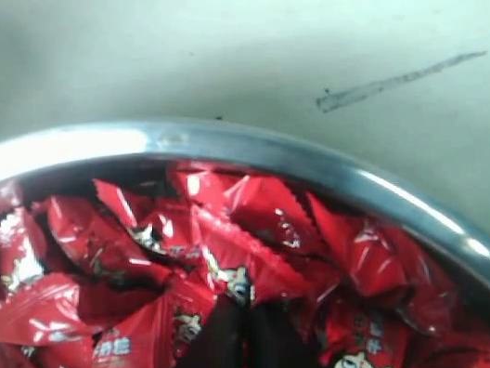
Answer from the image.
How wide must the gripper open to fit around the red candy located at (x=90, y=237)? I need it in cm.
1.6 cm

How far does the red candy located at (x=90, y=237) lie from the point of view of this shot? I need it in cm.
12.7 cm

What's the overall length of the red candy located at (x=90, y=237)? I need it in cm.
3.2 cm

